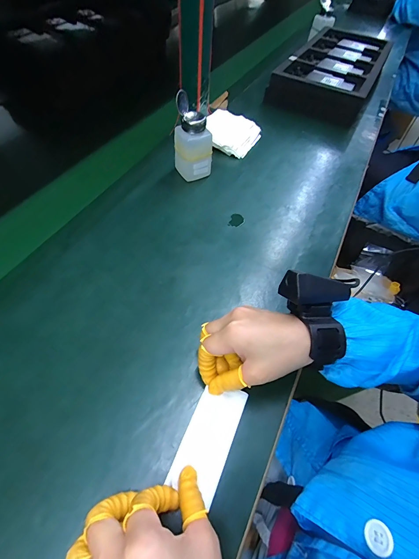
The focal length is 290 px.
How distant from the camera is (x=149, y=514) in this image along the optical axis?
0.211 m

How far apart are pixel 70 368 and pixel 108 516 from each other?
0.491ft

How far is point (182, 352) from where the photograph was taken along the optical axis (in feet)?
1.131

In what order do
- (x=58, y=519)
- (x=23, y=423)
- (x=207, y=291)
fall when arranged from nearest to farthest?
(x=58, y=519) < (x=23, y=423) < (x=207, y=291)

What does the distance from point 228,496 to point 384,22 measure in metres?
1.607

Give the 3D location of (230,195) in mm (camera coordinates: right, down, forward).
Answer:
(37, -147, 509)

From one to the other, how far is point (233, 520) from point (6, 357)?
0.283 m

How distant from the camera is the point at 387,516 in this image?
8.07 inches

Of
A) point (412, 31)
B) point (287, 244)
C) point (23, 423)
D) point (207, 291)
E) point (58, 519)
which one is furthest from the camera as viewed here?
point (412, 31)

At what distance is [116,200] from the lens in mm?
482

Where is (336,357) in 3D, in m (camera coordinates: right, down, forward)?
(0.120, 0.074, 0.275)

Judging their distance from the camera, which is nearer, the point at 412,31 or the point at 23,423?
the point at 23,423

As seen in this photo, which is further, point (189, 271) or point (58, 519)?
point (189, 271)

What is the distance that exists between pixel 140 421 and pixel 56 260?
24.7cm

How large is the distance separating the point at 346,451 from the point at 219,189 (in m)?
0.420

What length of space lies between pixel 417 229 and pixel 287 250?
0.582 m

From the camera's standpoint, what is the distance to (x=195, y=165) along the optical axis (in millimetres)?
498

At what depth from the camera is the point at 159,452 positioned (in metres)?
0.285

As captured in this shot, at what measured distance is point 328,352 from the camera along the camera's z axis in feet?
0.895

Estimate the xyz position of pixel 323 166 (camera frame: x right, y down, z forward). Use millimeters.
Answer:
(224, -222, 571)

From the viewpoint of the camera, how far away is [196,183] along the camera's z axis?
0.524 meters

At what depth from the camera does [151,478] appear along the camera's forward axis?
0.273m

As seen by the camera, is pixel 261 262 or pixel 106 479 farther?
pixel 261 262
